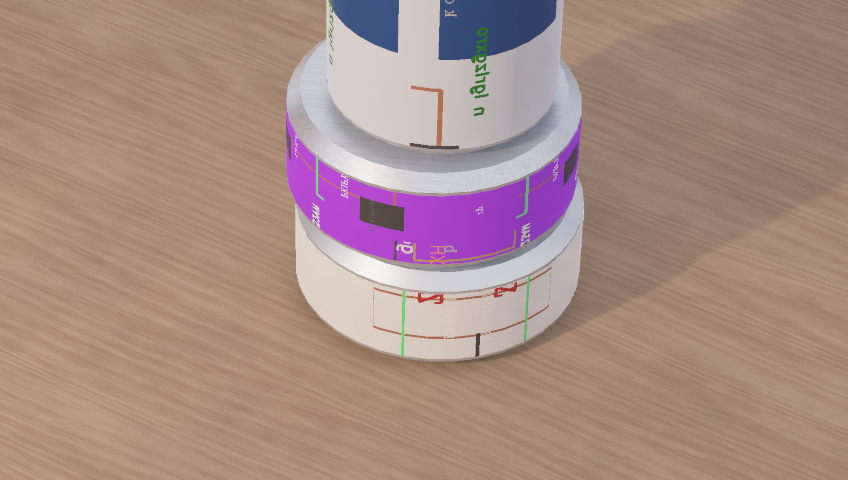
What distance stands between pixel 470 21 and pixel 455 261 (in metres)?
0.078

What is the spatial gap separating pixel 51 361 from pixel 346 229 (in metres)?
0.097

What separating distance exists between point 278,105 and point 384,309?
0.128 metres

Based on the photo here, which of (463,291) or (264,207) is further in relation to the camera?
(264,207)

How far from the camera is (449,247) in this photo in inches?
33.58

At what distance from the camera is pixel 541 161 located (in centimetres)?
85.0

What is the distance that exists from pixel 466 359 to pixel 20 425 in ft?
0.425

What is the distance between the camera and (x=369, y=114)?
2.760ft

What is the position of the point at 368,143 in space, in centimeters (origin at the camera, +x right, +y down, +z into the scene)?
(-1.6, -2.7, 84.9)

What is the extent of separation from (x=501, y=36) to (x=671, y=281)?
0.128 meters

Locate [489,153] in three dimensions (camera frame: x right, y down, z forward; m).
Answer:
(0.018, -0.024, 0.847)

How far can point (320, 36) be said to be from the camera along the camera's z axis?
1.003m

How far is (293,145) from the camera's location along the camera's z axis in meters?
0.865

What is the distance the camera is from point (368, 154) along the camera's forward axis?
2.774 feet

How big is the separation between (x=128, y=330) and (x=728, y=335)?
17.7cm

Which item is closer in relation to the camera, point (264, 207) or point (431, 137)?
point (431, 137)

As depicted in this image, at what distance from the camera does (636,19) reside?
1.014 m

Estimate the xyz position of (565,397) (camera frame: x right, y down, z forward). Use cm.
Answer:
(4.1, 4.5, 87.5)

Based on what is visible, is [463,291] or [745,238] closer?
[463,291]

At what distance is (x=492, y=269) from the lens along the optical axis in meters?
0.864

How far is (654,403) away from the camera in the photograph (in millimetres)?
874
